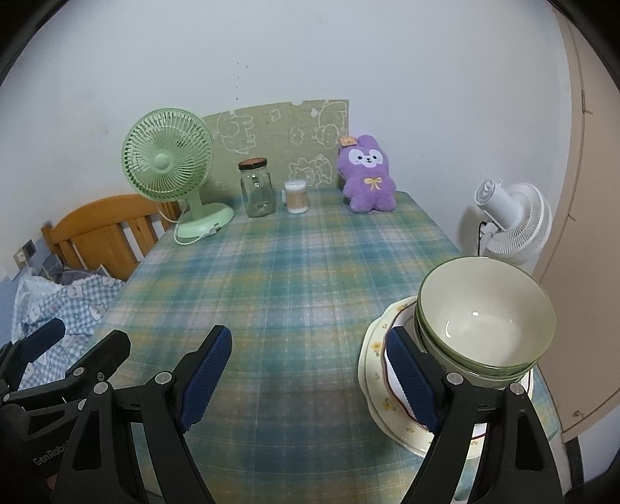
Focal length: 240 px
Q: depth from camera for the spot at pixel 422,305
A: ~16.3cm.
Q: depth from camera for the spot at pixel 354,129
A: ~57.6cm.
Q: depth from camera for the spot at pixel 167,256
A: ~47.8cm.
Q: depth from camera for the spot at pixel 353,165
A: ~54.3cm.
